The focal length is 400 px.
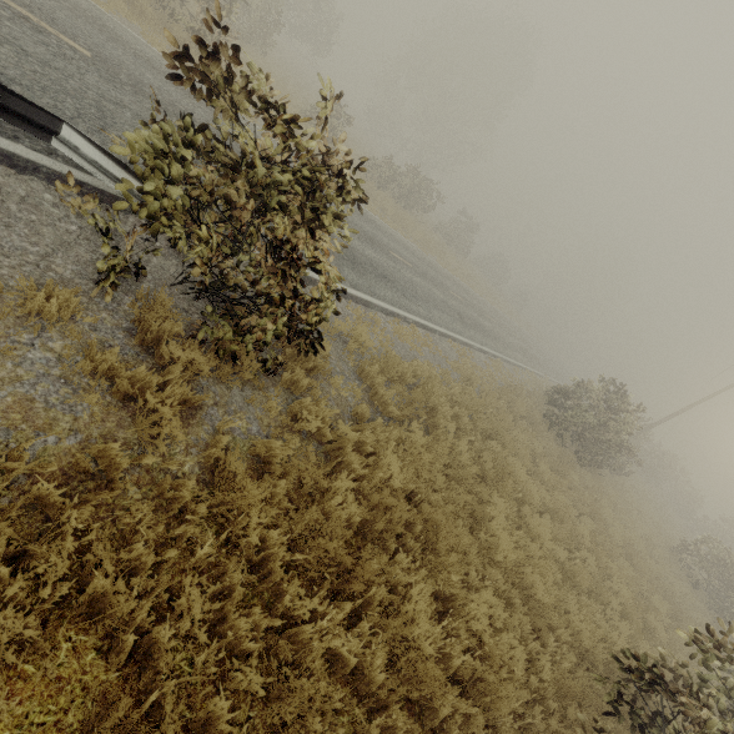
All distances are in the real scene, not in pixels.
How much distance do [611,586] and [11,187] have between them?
1301 centimetres

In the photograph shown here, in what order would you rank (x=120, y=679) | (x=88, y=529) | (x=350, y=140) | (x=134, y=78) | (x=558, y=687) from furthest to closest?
(x=350, y=140) > (x=134, y=78) > (x=558, y=687) > (x=88, y=529) > (x=120, y=679)

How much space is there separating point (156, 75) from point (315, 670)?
10.8 m

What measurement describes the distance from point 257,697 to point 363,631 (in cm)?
133

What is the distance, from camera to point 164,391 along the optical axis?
3.90m

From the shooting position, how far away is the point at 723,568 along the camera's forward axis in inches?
727

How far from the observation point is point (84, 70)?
6186 mm

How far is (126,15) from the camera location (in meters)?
10.1

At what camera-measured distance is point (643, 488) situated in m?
27.7

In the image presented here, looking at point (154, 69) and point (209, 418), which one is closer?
point (209, 418)

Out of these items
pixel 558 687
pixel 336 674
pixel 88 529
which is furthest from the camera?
pixel 558 687

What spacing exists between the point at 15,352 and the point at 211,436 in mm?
1721

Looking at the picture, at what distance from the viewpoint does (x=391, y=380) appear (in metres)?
8.14

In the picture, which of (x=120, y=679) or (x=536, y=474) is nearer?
(x=120, y=679)

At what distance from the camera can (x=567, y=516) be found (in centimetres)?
1009

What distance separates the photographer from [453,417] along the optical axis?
9.49m

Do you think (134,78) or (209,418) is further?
(134,78)

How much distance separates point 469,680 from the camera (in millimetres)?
4760

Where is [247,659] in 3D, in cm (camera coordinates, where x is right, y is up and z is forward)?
(-95, -232, 322)

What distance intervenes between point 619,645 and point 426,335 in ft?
27.0

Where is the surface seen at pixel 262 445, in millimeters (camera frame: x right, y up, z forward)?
(-1156, -863, 4456)

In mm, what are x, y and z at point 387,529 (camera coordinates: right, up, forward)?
(264, -2063, 5104)

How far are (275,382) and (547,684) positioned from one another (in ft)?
17.9
